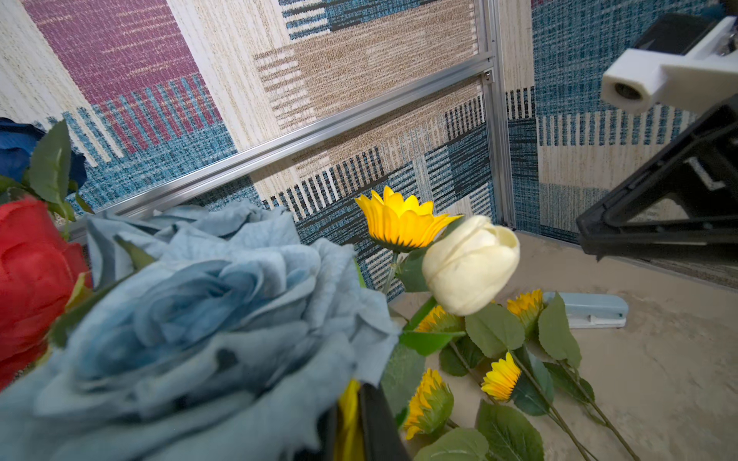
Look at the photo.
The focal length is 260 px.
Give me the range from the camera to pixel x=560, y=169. 0.566 m or so.
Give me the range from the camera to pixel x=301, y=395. 0.063 m or so.
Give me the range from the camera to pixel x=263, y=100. 0.403 m or so.
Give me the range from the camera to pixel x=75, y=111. 0.311 m or so.
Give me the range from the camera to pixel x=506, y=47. 0.545 m or so.
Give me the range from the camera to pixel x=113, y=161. 0.338 m or so.
